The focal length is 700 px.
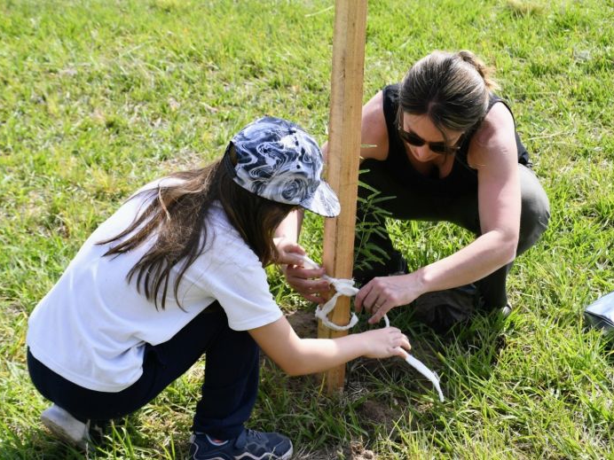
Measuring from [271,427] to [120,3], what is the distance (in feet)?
13.0

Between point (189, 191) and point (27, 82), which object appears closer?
point (189, 191)

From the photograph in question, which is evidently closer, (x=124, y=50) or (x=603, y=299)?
(x=603, y=299)

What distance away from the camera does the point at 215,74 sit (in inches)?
171

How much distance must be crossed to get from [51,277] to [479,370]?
5.62 feet

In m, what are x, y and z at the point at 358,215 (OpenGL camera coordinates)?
(0.18, 0.05, -2.53)

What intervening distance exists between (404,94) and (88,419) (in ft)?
4.50

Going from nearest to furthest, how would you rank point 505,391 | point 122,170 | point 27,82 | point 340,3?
point 340,3 → point 505,391 → point 122,170 → point 27,82

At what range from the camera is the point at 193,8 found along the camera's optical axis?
16.7 ft

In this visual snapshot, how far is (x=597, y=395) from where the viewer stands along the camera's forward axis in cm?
233

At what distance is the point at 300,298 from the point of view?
2.80 metres

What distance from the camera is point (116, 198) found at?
3.36 metres

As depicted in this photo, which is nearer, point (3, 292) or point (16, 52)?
point (3, 292)

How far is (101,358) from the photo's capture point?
181 cm

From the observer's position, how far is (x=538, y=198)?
2565 millimetres

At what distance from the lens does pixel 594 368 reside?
7.89 feet

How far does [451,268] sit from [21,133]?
262cm

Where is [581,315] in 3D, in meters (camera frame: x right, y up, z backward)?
(1.03, -0.32, -2.65)

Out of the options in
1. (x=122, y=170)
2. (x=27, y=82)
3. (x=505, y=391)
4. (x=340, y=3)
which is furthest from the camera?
(x=27, y=82)

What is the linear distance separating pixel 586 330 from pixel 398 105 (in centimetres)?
110

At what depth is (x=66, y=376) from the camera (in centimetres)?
184

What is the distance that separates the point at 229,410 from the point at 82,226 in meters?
1.42

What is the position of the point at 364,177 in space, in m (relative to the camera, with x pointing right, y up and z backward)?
(0.22, 0.20, -2.63)
